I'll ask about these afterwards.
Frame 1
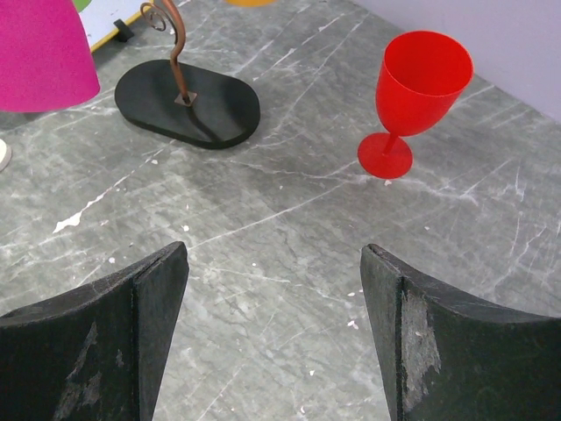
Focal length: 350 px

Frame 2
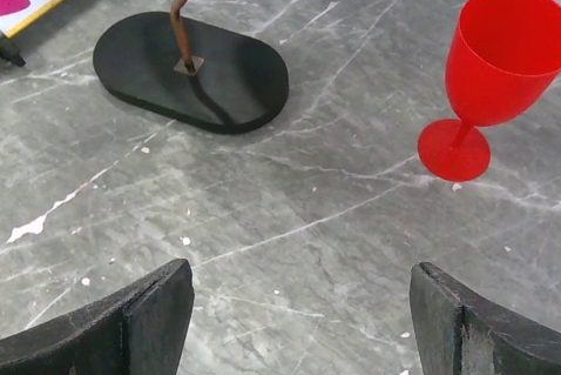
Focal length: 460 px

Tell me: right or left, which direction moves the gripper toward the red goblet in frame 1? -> Right.
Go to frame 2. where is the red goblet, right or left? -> Right.
